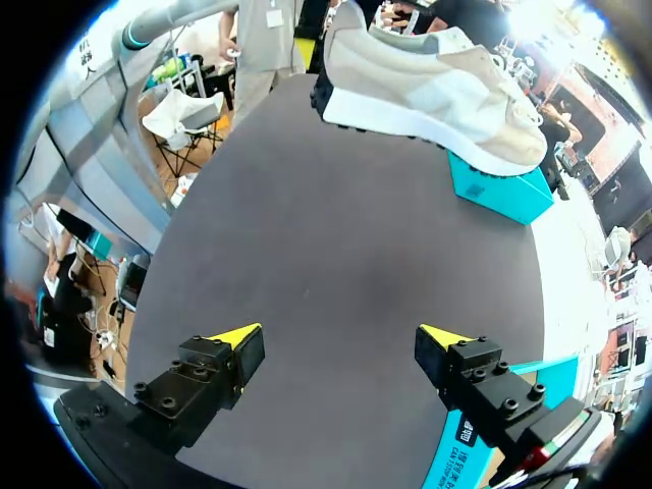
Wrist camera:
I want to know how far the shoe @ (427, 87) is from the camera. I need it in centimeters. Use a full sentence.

The z-distance from the camera to the shoe @ (427, 87) is 12.1 cm.

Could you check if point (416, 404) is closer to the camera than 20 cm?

no

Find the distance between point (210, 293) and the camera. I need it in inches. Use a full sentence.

From where the picture was taken, point (210, 293) is about 12.7 in away.

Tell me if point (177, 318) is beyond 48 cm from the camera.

no

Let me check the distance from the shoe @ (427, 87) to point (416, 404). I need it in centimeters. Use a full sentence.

The segment joining the shoe @ (427, 87) and point (416, 404) has a length of 42.8 cm.

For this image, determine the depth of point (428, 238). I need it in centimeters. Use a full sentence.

The distance from the camera to point (428, 238) is 41.5 cm.

